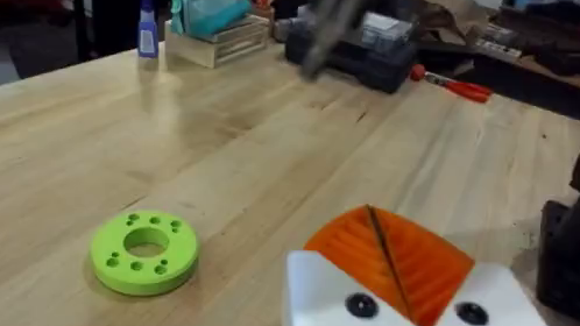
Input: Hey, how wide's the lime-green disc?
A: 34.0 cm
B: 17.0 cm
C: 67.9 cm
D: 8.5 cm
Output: D
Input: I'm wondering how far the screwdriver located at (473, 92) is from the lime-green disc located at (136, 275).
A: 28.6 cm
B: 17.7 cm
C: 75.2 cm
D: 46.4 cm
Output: C
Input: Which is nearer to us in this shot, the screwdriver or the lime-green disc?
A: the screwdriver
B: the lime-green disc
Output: B
